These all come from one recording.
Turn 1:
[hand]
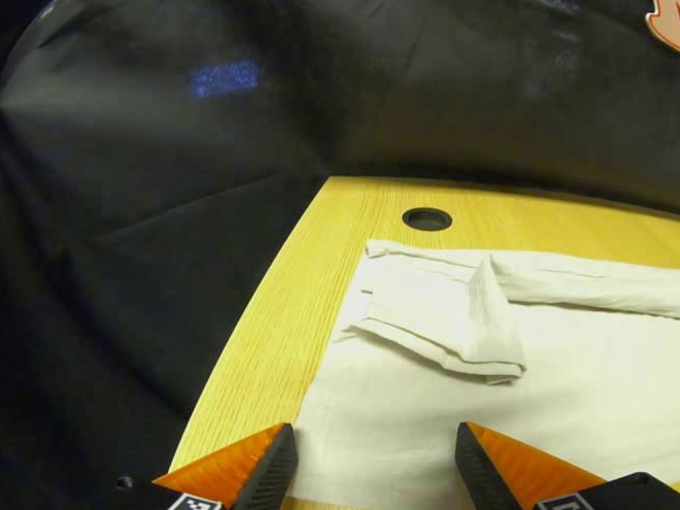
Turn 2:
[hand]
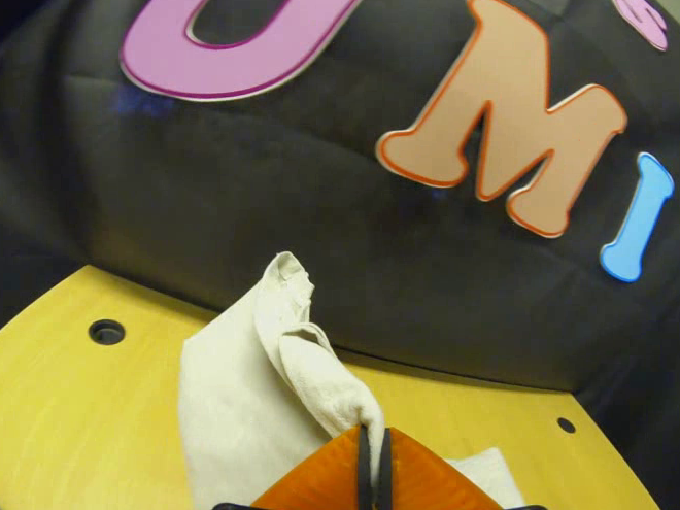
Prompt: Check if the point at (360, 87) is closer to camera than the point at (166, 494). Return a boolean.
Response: False

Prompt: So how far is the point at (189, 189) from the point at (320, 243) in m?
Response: 0.178

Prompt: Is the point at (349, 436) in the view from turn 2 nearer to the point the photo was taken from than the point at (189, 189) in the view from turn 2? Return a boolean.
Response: True

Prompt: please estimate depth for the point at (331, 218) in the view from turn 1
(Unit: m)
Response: 0.341

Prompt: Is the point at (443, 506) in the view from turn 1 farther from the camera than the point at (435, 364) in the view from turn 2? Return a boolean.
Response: False

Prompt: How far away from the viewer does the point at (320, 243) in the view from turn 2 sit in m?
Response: 0.399

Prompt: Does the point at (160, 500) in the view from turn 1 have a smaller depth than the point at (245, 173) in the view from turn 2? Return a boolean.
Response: True

